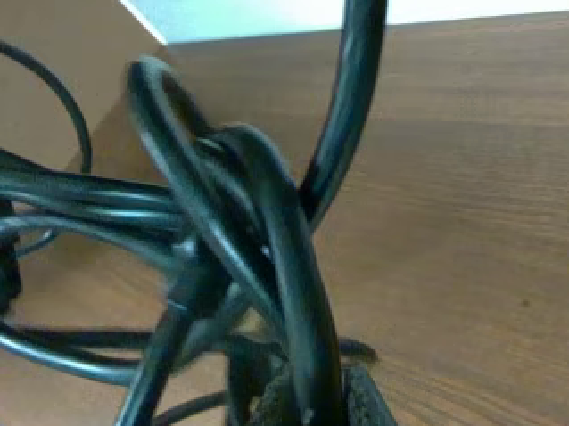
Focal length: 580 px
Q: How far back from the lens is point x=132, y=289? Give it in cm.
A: approximately 68.8 cm
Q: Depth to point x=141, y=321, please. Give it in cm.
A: approximately 64.4 cm
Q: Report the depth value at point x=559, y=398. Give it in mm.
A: approximately 358 mm
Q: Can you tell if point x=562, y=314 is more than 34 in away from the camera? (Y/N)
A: N
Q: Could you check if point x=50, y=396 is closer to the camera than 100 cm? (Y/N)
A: Y
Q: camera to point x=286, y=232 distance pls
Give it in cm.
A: approximately 9.0 cm
